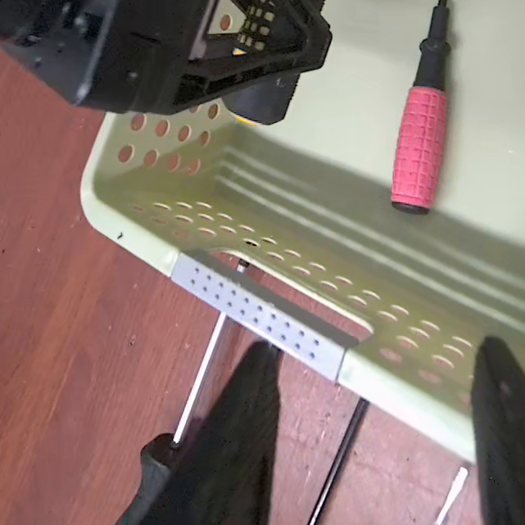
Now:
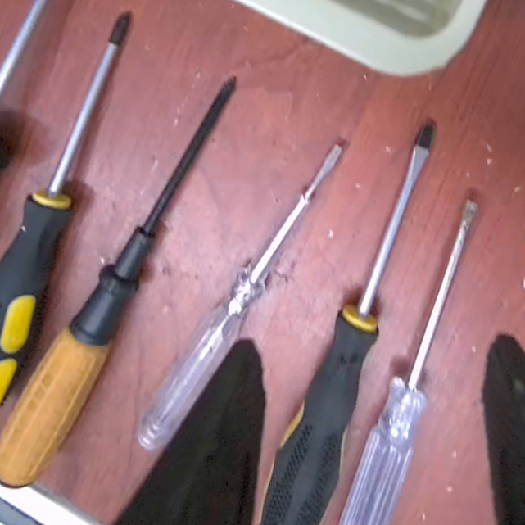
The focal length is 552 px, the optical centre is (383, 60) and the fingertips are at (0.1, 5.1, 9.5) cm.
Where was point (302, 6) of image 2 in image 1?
[405, 402]
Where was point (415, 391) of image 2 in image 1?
out of view
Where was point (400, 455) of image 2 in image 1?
out of view
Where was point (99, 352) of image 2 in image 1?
out of view
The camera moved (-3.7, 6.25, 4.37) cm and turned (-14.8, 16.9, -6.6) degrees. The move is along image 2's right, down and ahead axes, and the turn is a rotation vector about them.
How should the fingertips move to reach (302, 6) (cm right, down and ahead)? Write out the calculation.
Match in image 1: (405, 402)
Lens distortion: small, but non-square pixels can throw off triangulation
Depth by eye ≈ 14.1 cm
Right of the camera = (x − centre x) × depth / focal length = (302 − 383) × 14.1 / 552 = -2.1 cm
Down from the camera = (y − centre y) × depth / focal length = (6 − 60) × 14.1 / 552 = -1.4 cm
From the fingertips = (right, down, depth) − fingertips = (-2.1, -1.4, 14.1) − (0.1, 5.1, 9.5) = (-2.2, -6.5, 4.6) cm
Between the fingers? no
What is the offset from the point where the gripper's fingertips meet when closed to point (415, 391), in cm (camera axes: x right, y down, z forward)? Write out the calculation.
Match in image 1: out of view, so can't triangulate
Depth by eye ≈ 21.1 cm
Right of the camera ≈ 1.2 cm
Down from the camera ≈ 11.8 cm
From the fingertips = (right, down, depth) − fingertips = (1.2, 11.8, 21.1) − (0.1, 5.1, 9.5) = (1.1, 6.7, 11.6) cm
Between the fingers? no
